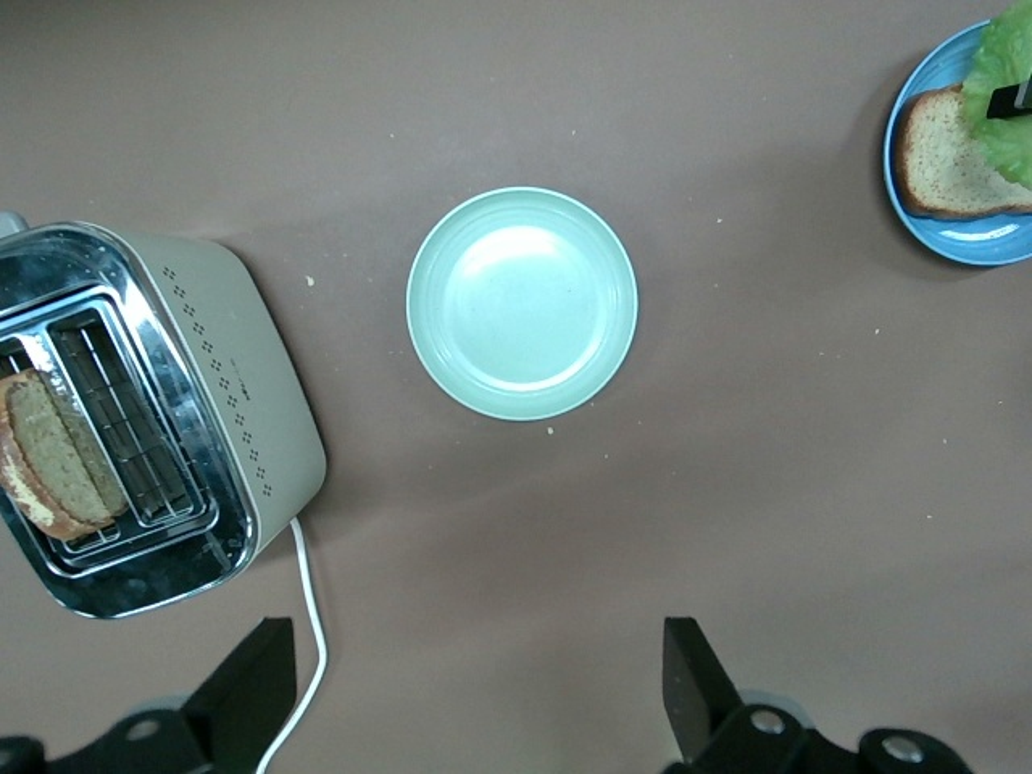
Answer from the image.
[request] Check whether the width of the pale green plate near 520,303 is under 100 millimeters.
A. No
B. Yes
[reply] A.
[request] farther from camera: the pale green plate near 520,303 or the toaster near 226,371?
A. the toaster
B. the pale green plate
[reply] B.
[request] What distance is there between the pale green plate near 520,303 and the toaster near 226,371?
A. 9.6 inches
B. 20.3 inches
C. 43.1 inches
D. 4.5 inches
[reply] A.
